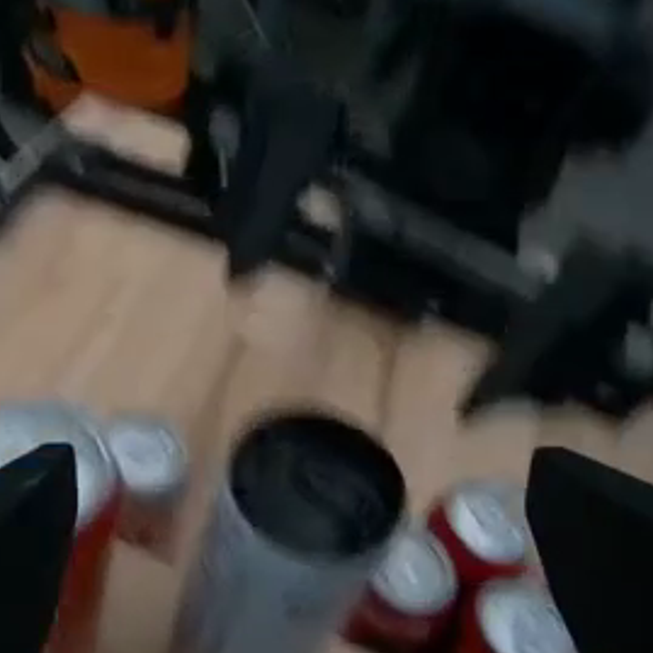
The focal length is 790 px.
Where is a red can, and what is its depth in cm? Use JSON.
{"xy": [472, 523], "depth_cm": 45.9}
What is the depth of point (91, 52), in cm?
221.3
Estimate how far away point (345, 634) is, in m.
0.43
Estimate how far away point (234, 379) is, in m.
0.67
